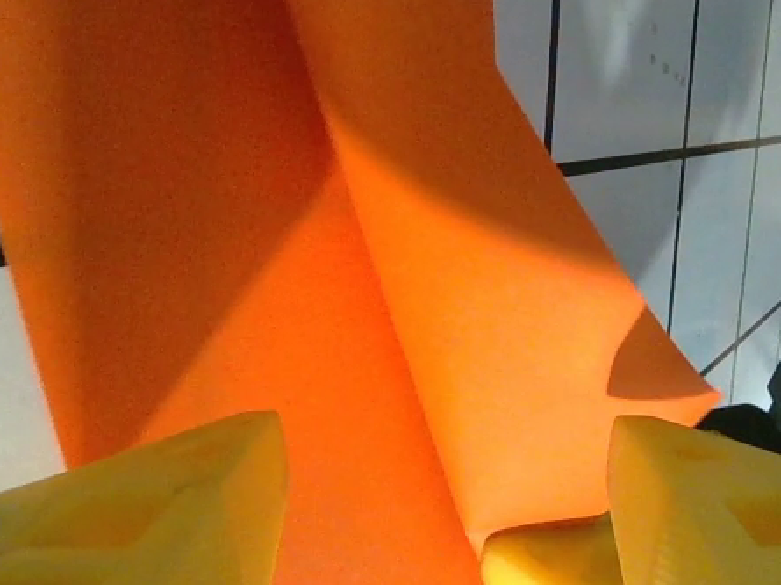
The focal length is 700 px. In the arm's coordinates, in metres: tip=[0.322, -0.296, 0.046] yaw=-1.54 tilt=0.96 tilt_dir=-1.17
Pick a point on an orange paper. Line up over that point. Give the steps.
Orange paper: pixel (279, 192)
Going straight down, the gripper lands at: (276, 383)
Gap right in the image ≈ 0.002 m
Gap up in the image ≈ 0.031 m
Image right, in the arm's axes = (cos(yaw), sin(yaw)) = (cos(-1.54), sin(-1.54)) = (0.031, -1.000)
Image up, in the arm's axes = (-sin(yaw), cos(yaw)) = (1.000, 0.031)
Move = gap right × image right + gap up × image up = 0.002 × (0.031, -1.000) + 0.031 × (1.000, 0.031) = (0.031, -0.001) m
New position = tip + move = (0.322, -0.296) + (0.031, -0.001) = (0.353, -0.297) m
Distance to move = √(0.031² + (-0.001)²) = 0.031 m
Lined up to begin with (within 0.02 m)? 0.031 ≥ 0.02, so no
